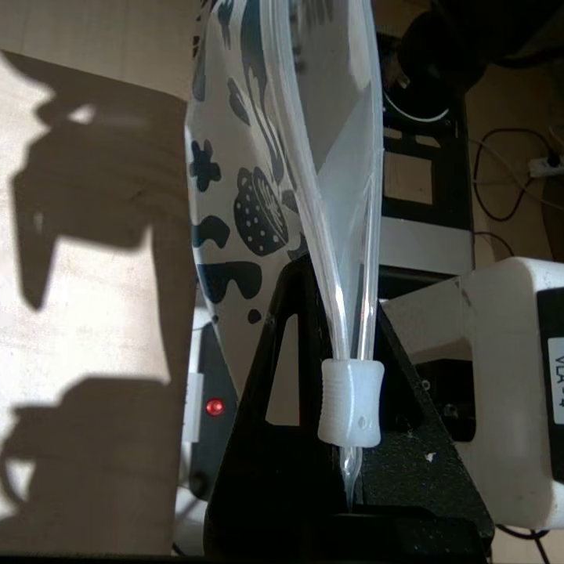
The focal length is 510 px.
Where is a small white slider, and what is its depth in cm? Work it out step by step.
Pixel: (351, 403)
Edges: (348, 448), (353, 359)
Apparent size = sqrt((353 - 348)^2 + (448 - 359)^2) = 89 px
True size ≈ 1.2 cm
Distance from the camera = focal length * true size / apparent size = 510 * 1.2 / 89 = 6.9 cm
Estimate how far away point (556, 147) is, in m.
1.491
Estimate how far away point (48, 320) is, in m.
0.253
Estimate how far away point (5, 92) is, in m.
0.271
